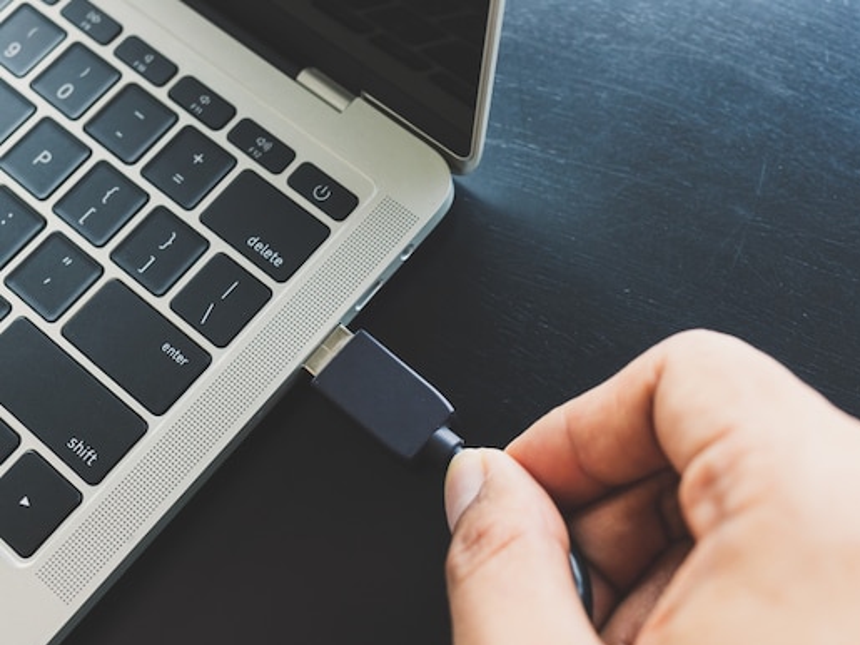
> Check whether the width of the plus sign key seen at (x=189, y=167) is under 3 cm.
yes
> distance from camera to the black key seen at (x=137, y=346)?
29.8 cm from the camera.
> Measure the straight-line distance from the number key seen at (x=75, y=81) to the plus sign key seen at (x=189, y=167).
I get 3.1 cm.
